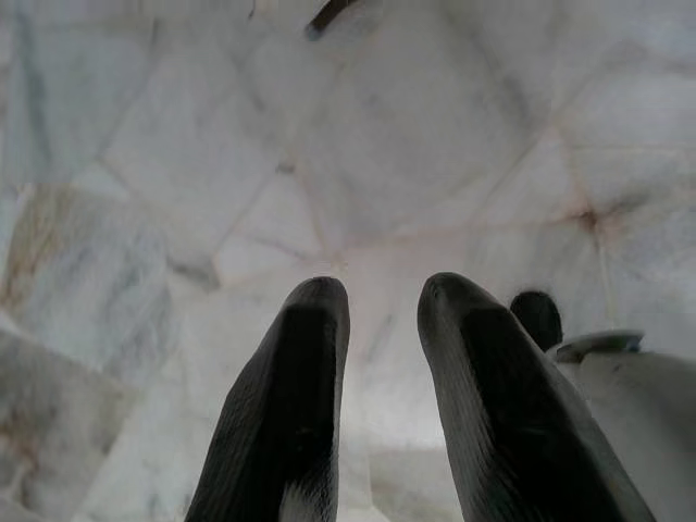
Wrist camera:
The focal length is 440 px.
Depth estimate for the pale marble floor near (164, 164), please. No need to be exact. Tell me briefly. From the lens, the pale marble floor near (164, 164) is about 82 cm away.
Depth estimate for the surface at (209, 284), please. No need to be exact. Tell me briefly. From the lens, the surface at (209, 284) is about 77 cm away.
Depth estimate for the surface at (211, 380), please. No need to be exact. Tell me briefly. From the lens, the surface at (211, 380) is about 76 cm away.
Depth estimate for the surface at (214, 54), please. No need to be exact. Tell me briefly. From the lens, the surface at (214, 54) is about 81 cm away.
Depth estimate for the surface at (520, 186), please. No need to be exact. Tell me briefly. From the lens, the surface at (520, 186) is about 63 cm away.
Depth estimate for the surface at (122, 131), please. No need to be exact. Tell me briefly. From the lens, the surface at (122, 131) is about 85 cm away.
